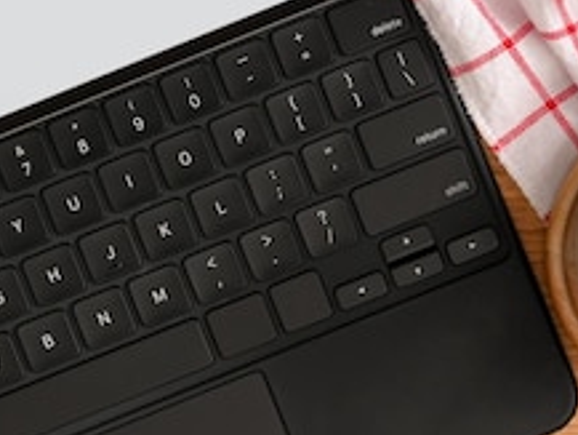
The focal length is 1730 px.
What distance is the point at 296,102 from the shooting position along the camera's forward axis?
0.77m

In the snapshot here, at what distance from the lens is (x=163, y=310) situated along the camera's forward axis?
2.54 feet

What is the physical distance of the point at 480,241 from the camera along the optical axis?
0.78 m

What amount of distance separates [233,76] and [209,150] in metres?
0.03

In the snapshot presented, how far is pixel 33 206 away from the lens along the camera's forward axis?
30.0 inches

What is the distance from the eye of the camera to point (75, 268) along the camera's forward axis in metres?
0.77

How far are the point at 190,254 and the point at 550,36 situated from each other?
0.19m

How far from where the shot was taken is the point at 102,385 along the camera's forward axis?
0.78 metres

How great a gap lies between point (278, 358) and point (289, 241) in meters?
0.05

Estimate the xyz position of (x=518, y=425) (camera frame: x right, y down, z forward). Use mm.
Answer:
(104, 95, 792)

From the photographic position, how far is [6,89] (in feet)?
2.43

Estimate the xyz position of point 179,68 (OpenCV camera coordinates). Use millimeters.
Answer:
(-49, -66, 764)

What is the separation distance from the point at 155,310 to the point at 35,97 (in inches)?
4.3

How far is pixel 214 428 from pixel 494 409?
5.0 inches

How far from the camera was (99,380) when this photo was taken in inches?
30.5

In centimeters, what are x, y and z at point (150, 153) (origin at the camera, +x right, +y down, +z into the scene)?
(-6, -3, 77)

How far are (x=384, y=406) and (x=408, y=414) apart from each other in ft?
0.04

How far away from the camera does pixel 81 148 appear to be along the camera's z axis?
763mm
